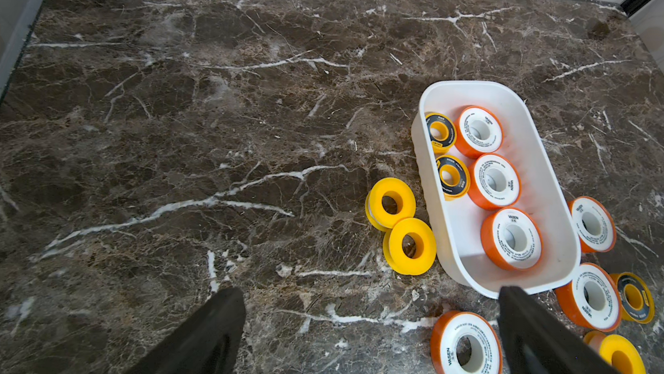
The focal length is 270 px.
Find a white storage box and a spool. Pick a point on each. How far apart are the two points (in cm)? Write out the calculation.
White storage box: at (458, 217), depth ≈ 35.8 cm
Spool: at (588, 299), depth ≈ 34.9 cm
Offset across the image ≈ 19.4 cm
Depth offset = 35.8 - 34.9 = 0.9 cm
Total distance = √(offset across the image² + depth offset²) = √(19.4² + 0.9²) = 19.4 cm
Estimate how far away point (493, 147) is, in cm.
38.4
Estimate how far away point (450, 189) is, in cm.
35.0
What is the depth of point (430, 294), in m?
0.32
